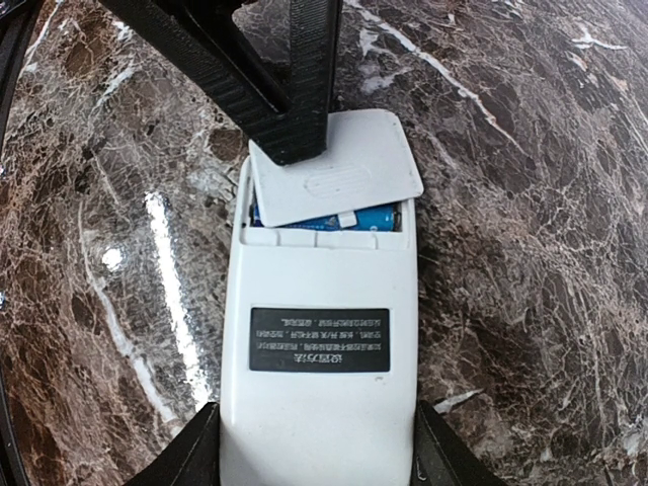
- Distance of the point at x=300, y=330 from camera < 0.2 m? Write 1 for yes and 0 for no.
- 1
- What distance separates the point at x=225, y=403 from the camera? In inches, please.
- About 3.3 in
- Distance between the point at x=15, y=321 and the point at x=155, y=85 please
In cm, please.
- About 12.3 cm
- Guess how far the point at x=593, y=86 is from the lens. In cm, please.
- About 13.8 cm
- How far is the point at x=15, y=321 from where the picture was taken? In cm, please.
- About 10.7 cm
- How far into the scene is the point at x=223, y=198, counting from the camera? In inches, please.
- About 4.7 in
